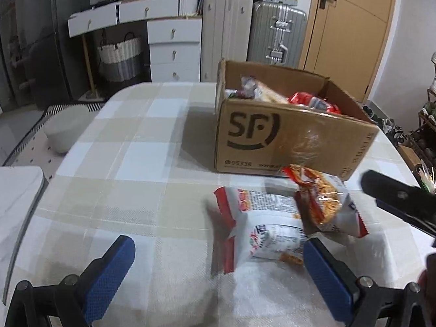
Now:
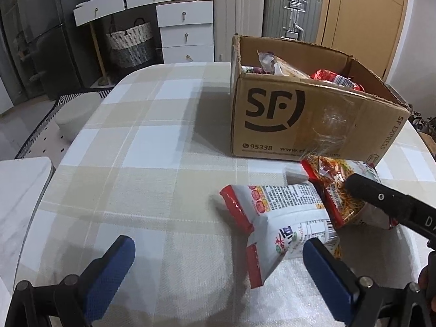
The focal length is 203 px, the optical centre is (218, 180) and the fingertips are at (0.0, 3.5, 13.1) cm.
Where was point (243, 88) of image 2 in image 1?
[226, 112]
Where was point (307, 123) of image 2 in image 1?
[282, 142]
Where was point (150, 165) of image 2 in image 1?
[141, 179]
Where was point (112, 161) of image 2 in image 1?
[106, 174]
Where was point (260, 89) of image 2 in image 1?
[241, 113]
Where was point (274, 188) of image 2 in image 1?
[258, 194]
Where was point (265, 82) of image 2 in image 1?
[245, 106]
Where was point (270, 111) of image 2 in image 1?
[249, 131]
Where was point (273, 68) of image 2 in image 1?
[254, 93]
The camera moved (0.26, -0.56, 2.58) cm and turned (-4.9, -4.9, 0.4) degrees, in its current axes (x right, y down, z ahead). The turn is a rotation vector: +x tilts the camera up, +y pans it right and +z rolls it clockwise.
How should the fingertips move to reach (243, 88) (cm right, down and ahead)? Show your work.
Match in image 1: (226, 112)
Lens distortion: small
With the camera's turn undone = (226, 112) rotated by (4.9, 4.9, -0.4) degrees = (244, 91)
Disparity in y = 91 - 88 = 3 px, too small to triangulate
Depth ≈ 15.7 cm
Right of the camera ≈ 2.1 cm
Down from the camera ≈ -7.7 cm
Offset = (right, down, depth) - fingertips = (2.1, -7.7, 15.7) - (0.0, 3.5, 13.1) = (2.1, -11.2, 2.6) cm
Would closing now pinch that exact spot? no
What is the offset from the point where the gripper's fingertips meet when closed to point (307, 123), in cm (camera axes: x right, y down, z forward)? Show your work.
Match in image 1: (282, 142)
Lens distortion: too large to triangulate
Depth ≈ 17.7 cm
Right of the camera ≈ 8.6 cm
Down from the camera ≈ -5.5 cm
Offset = (right, down, depth) - fingertips = (8.6, -5.5, 17.7) - (0.0, 3.5, 13.1) = (8.6, -9.0, 4.6) cm
Would closing now pinch that exact spot? no
